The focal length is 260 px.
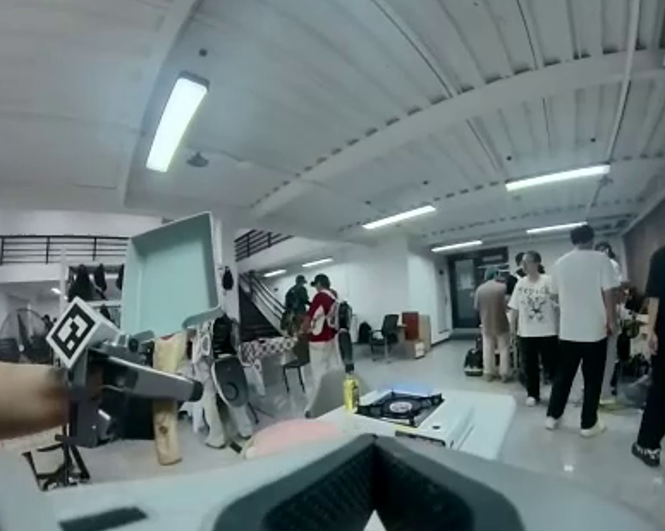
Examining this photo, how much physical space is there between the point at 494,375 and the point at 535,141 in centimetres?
305.5

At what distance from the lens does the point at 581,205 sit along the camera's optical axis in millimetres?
3635

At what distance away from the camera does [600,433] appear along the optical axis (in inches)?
43.36

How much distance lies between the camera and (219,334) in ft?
7.22

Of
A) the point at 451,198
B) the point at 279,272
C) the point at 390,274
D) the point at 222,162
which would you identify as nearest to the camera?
the point at 222,162

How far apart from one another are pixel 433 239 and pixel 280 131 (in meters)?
4.49

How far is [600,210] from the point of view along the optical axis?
3575 millimetres

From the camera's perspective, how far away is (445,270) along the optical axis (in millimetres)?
6021

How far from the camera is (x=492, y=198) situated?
3.70 m

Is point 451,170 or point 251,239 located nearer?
point 451,170

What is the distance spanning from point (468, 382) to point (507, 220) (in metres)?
3.73

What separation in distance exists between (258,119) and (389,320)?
4.32 m

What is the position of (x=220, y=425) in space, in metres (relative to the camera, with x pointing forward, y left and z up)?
(2.009, 1.048, -1.354)

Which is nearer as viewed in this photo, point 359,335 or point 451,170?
point 451,170

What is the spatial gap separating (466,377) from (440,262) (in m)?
3.41

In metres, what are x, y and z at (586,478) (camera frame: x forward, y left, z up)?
(0.783, -1.551, -1.302)

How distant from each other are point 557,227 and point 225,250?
19.366 feet

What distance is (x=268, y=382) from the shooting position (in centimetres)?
405.3

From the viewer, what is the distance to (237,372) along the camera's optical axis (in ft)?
6.87

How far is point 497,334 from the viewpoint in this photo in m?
2.92

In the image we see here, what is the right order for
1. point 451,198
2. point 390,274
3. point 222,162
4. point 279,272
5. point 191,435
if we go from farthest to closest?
point 279,272 > point 390,274 > point 451,198 > point 222,162 > point 191,435

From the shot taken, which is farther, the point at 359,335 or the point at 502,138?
the point at 359,335

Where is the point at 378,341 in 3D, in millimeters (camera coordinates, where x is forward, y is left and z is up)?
(5392, -979, -1634)
